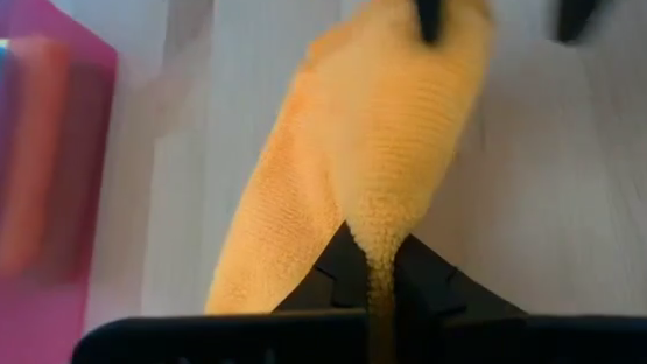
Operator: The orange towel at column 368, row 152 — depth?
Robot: roughly 9.5 centimeters
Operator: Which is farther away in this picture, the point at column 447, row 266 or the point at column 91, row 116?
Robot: the point at column 91, row 116
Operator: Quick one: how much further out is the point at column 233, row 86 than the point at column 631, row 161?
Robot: roughly 10.5 centimeters
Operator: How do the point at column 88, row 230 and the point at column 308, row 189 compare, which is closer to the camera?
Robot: the point at column 308, row 189
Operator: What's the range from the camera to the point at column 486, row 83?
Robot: roughly 14.6 centimeters
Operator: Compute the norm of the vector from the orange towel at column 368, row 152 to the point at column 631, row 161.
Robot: roughly 9.0 centimeters
